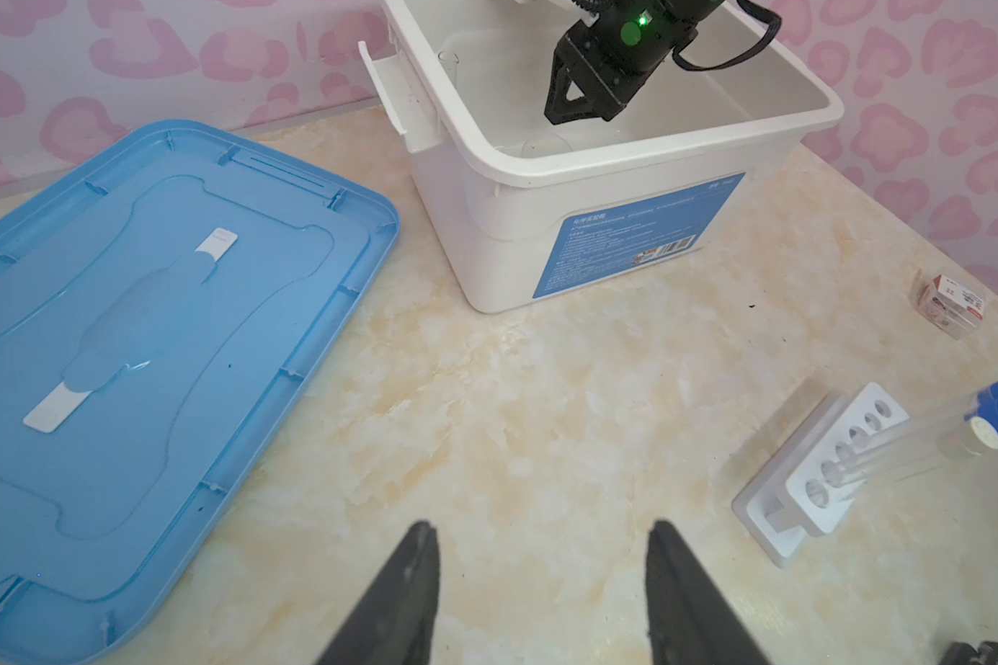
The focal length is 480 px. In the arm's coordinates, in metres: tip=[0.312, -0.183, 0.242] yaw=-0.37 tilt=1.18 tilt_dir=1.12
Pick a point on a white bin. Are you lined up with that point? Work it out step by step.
White bin: at (568, 204)
Where the gripper would land if it went straight down: (444, 658)
Offset right in the picture ~ 0.044 m
Offset up in the picture ~ 0.211 m
Picture right, in the arm's axes = (cos(yaw), sin(yaw)) = (cos(-0.37), sin(-0.37)) = (0.932, -0.362)
Picture up, in the arm's axes = (-sin(yaw), cos(yaw)) = (0.362, 0.932)
Move = offset right * picture right + offset up * picture up = 0.044 * (0.932, -0.362) + 0.211 * (0.362, 0.932) = (0.117, 0.181) m
Target = tip + move = (0.312, -0.183) + (0.117, 0.181) = (0.429, -0.002) m
Length of the move = sqrt(0.117**2 + 0.181**2) = 0.216 m
Lined up (within 0.02 m)? 0.216 >= 0.02, so no
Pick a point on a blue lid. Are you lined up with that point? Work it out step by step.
Blue lid: at (92, 364)
Where the gripper would land if it went straight down: (444, 658)
Offset right in the picture ~ -0.243 m
Offset up in the picture ~ 0.139 m
Picture right, in the arm's axes = (cos(yaw), sin(yaw)) = (cos(-0.37), sin(-0.37)) = (0.932, -0.362)
Picture up, in the arm's axes = (-sin(yaw), cos(yaw)) = (0.362, 0.932)
Move = offset right * picture right + offset up * picture up = -0.243 * (0.932, -0.362) + 0.139 * (0.362, 0.932) = (-0.176, 0.218) m
Target = tip + move = (0.312, -0.183) + (-0.176, 0.218) = (0.136, 0.035) m
Length of the move = sqrt((-0.176)**2 + 0.218**2) = 0.280 m
Lined up (within 0.02 m)? 0.280 >= 0.02, so no
